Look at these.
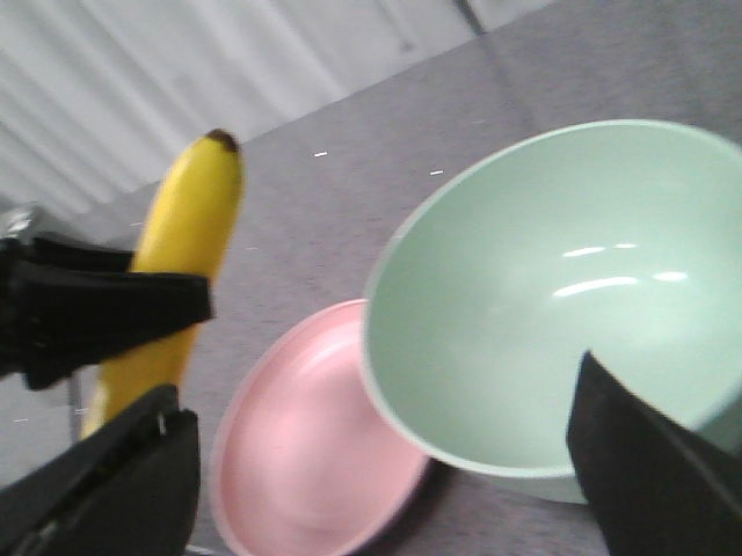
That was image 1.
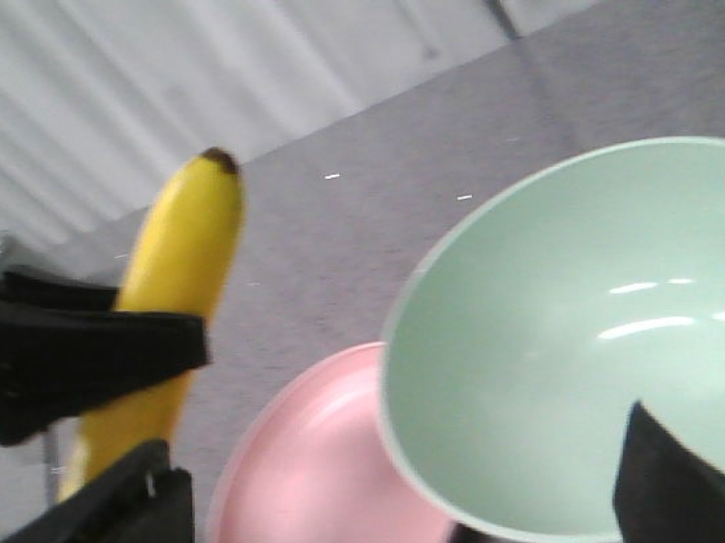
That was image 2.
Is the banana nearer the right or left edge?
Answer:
left
